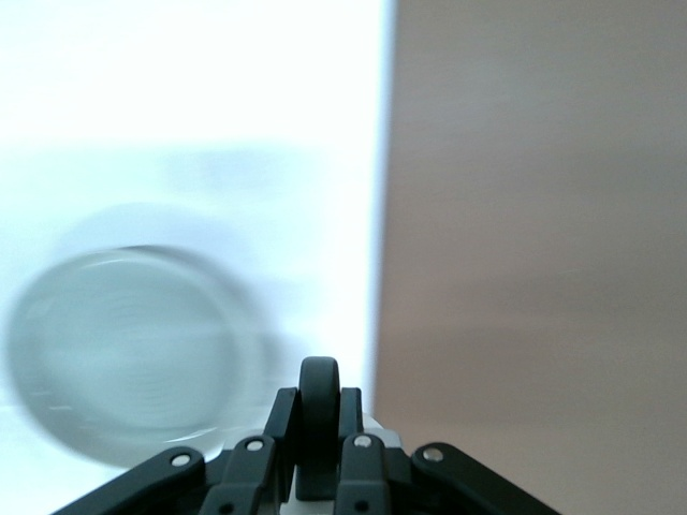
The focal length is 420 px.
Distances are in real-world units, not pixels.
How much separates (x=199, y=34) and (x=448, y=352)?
28.9 cm

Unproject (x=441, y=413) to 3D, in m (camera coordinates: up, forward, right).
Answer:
(-0.131, 0.352, 0.081)

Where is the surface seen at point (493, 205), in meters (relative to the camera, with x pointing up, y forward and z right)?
(0.039, 0.301, 0.107)

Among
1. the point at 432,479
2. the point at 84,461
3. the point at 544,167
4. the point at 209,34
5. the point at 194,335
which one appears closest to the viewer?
the point at 432,479

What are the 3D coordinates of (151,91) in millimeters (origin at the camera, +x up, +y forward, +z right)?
(110, 270, -127)

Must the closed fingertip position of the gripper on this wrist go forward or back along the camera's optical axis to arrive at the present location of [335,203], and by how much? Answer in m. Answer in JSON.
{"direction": "forward", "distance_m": 0.132}

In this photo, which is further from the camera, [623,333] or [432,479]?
[623,333]

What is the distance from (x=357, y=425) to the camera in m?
0.130

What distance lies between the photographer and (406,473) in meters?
0.109

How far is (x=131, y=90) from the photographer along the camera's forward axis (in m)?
0.269

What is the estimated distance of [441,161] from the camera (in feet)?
0.953

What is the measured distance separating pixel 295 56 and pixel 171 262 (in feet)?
0.551

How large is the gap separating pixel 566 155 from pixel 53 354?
41.1cm

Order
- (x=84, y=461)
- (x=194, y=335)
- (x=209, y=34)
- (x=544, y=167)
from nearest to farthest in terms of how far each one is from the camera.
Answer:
(x=209, y=34)
(x=544, y=167)
(x=194, y=335)
(x=84, y=461)

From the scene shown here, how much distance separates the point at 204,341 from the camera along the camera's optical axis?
320 millimetres

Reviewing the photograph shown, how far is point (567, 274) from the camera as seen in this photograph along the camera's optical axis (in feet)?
1.045

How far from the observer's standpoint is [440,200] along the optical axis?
0.299 m

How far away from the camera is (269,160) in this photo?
286 millimetres

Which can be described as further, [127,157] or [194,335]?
[194,335]

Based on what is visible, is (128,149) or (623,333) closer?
(128,149)

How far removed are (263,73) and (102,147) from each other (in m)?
0.121

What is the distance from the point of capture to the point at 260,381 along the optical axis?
1.099 ft

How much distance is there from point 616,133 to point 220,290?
0.306m

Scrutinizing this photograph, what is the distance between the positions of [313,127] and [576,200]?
0.197m

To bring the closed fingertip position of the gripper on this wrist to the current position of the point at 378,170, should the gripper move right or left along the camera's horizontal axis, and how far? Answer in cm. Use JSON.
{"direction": "right", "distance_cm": 3.3}

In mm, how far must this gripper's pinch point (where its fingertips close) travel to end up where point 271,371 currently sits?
179

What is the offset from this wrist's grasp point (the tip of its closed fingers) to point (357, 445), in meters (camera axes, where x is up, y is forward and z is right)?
(0.008, -0.049, 0.014)
